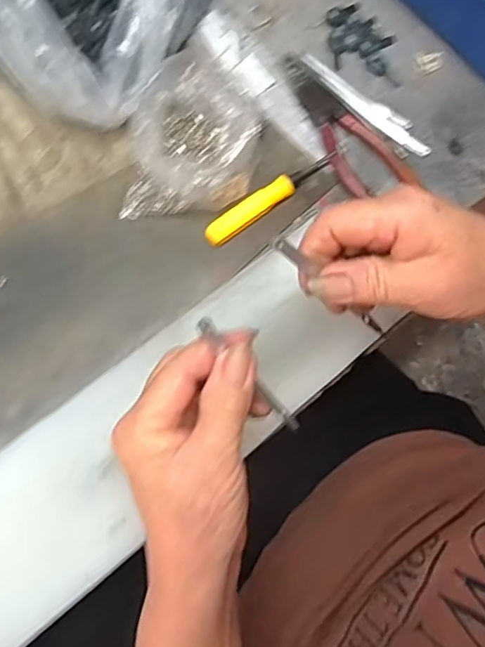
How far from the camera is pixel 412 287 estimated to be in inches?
9.93

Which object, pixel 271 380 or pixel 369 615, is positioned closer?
pixel 369 615

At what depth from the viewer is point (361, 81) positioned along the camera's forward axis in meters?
0.429

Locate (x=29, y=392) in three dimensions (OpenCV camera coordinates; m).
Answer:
(-0.135, 0.042, 0.354)

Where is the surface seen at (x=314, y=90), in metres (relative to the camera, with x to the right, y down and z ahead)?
(0.057, -0.185, 0.421)

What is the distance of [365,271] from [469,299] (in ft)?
0.156

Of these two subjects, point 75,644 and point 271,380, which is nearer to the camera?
point 271,380

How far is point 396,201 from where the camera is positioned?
244 millimetres

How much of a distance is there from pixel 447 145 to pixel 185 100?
20.4cm

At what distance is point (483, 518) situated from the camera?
0.267 metres

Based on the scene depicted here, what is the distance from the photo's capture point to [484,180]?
412mm

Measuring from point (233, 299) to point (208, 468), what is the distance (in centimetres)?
15.1

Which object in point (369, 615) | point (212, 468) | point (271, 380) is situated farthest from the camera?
point (271, 380)

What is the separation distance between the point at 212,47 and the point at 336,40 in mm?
102

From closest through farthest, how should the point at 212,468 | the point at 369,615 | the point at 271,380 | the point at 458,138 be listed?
the point at 212,468 → the point at 369,615 → the point at 271,380 → the point at 458,138

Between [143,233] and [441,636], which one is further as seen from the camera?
[143,233]

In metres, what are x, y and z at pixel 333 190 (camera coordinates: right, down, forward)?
(0.067, -0.100, 0.405)

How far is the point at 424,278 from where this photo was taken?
25.0 cm

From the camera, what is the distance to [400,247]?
0.819 ft

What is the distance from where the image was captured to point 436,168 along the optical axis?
16.16 inches

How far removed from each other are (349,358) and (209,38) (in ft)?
0.912

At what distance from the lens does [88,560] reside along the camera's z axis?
1.077 ft

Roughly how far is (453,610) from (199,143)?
317 mm
